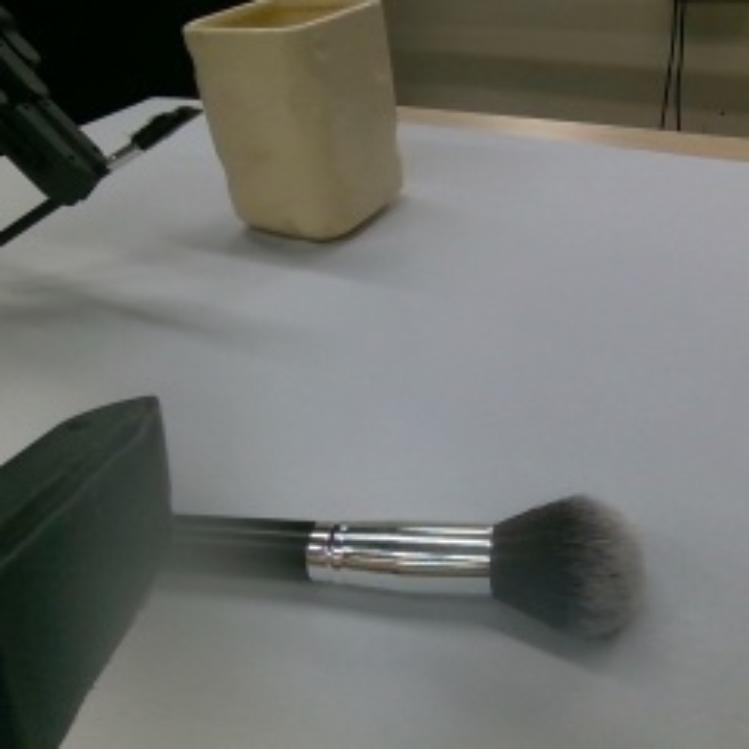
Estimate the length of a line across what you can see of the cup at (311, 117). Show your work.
Real size: about 9.7 cm
Opposite edges: (210, 131), (395, 106)
Size in pixels = sqrt((395 - 210)^2 + (131 - 106)^2) = 187 px
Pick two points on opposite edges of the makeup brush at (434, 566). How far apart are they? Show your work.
Real size: about 11.8 cm
Opposite edges: (220, 566), (641, 566)
Size in pixels = 641 - 220 = 421 px
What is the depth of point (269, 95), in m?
0.32
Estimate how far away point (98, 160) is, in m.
0.30
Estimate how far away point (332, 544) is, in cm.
18.6
